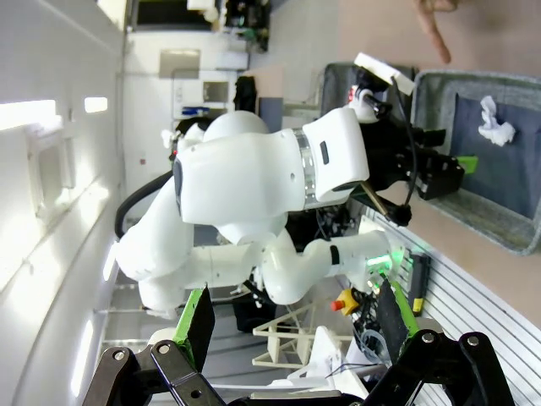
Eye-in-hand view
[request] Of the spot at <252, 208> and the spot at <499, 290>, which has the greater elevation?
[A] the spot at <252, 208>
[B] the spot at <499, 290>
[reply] A
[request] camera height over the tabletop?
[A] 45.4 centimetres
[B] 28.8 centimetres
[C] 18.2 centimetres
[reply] A
